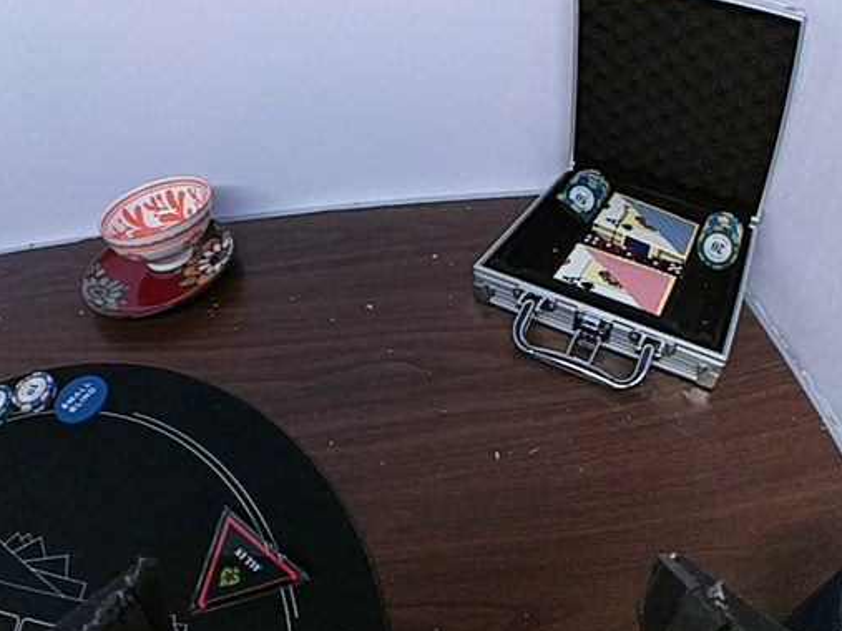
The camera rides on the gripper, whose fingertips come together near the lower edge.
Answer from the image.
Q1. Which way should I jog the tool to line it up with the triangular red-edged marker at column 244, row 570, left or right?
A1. left

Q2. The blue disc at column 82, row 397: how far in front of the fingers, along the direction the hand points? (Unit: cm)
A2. 26.3

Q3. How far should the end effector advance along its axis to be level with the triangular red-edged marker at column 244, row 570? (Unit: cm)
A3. 13.5

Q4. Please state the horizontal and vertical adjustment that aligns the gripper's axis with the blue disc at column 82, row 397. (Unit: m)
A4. 0.253 to the left, then 0.139 down

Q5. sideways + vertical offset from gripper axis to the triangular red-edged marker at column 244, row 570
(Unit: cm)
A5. 9.0 to the left, then 16.4 down

